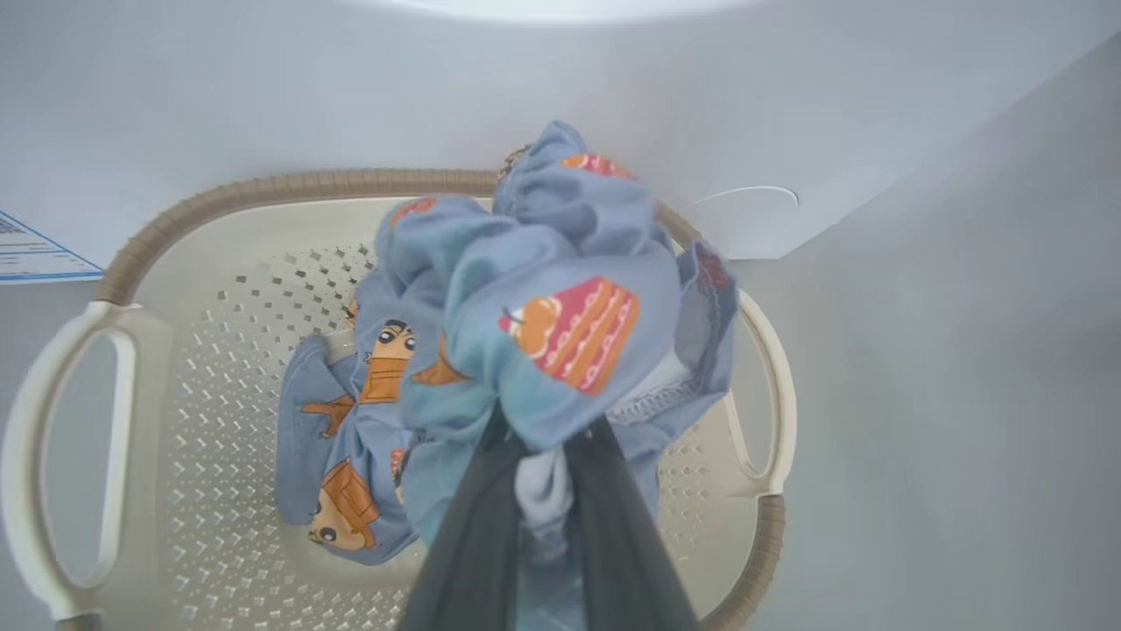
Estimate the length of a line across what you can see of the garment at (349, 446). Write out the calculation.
Actual size ≈ 14.7 cm
Opposite edges: (339, 555), (365, 278)
Apparent size = √((365 - 339)² + (555 - 278)²) = 278 px
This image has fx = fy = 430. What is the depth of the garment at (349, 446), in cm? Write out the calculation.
Distance = focal length × actual size / apparent size = 430 × 14.7 / 278 = 22.7 cm
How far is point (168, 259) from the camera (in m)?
0.178
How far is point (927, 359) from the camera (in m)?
0.417
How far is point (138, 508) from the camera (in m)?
0.162
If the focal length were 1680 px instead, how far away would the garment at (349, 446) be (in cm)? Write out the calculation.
Distance = focal length × actual size / apparent size = 1680 × 14.7 / 278 = 88.8 cm
